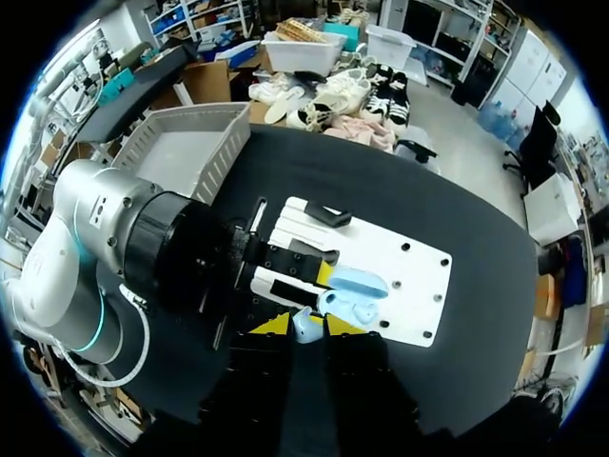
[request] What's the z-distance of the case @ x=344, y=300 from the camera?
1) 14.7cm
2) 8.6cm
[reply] 1
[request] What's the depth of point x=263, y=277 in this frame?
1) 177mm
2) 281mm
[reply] 2
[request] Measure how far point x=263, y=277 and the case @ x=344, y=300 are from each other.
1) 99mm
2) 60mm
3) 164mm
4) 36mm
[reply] 3
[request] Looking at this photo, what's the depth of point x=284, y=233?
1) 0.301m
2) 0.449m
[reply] 1
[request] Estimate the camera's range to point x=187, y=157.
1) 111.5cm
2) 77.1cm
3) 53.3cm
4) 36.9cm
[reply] 4
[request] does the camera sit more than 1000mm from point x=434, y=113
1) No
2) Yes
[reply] 2
